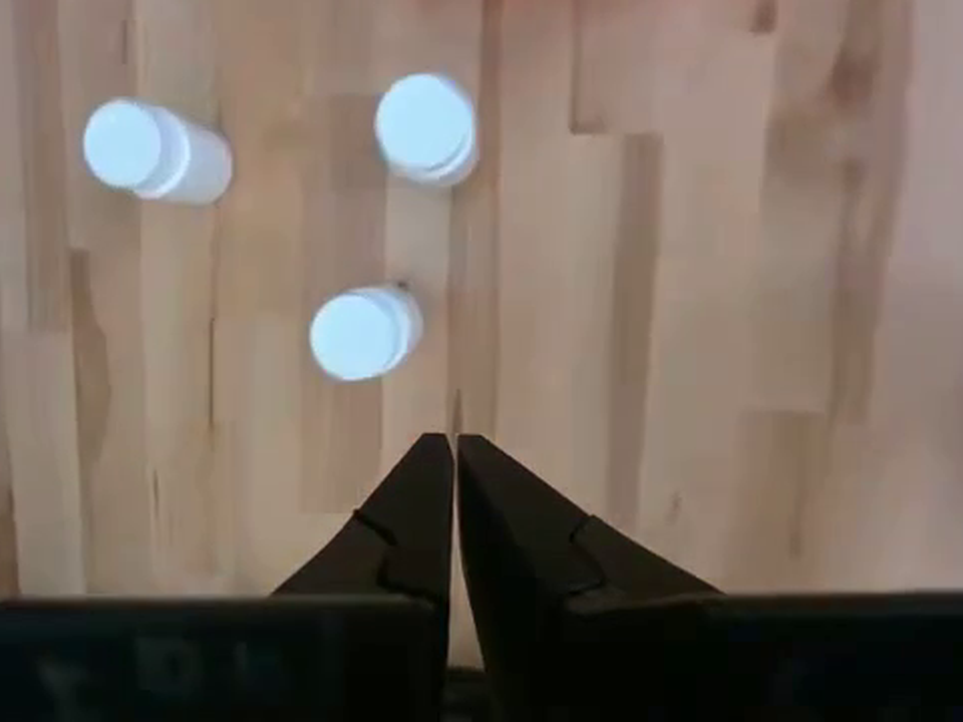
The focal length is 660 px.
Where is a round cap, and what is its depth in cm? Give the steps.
Location: (422, 111)
Edges: (376, 122), (472, 122)
Apparent size = 472 - 376 = 96 px
Actual size ≈ 3.7 cm
Distance from the camera = focal length · actual size / apparent size = 660 · 3.7 / 96 = 25.4 cm
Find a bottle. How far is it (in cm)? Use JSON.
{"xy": [155, 157], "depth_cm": 26.8}
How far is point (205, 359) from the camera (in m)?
0.351
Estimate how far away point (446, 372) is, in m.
0.331
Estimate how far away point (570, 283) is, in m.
0.315
